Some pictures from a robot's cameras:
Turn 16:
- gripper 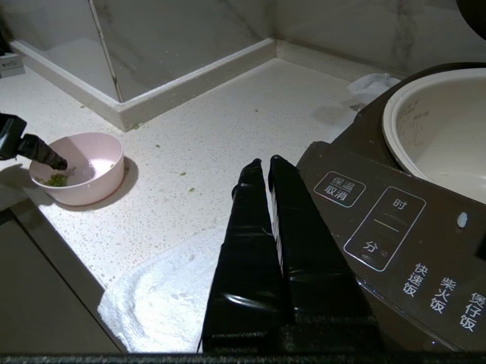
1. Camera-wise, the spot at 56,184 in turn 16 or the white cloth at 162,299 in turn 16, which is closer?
the white cloth at 162,299 in turn 16
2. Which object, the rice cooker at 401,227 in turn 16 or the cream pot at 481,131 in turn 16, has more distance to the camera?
the cream pot
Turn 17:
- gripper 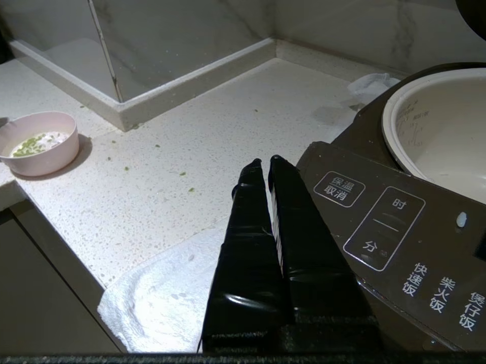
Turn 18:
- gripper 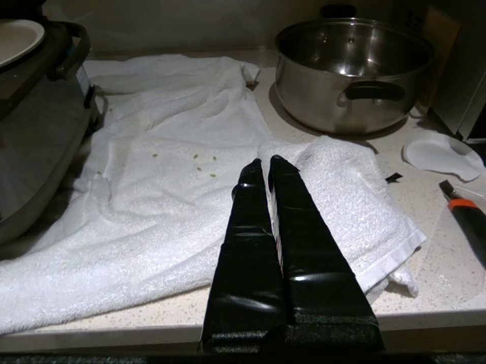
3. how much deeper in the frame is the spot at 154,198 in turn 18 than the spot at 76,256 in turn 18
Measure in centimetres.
7.0 cm
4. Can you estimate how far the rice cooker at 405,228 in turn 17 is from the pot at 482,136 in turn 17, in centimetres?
28.6 cm
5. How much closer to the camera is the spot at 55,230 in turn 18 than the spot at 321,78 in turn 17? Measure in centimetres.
32.1 cm
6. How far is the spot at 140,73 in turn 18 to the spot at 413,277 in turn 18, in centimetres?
61.1 cm
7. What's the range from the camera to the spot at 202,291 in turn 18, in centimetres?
33.8 cm
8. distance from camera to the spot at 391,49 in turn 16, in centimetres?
63.0 cm
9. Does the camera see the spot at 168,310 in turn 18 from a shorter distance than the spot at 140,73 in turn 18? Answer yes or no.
yes
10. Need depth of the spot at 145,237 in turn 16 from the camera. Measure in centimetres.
40.5 cm
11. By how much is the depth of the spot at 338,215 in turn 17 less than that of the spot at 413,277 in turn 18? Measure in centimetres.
16.8 cm
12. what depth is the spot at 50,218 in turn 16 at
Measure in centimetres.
43.4 cm
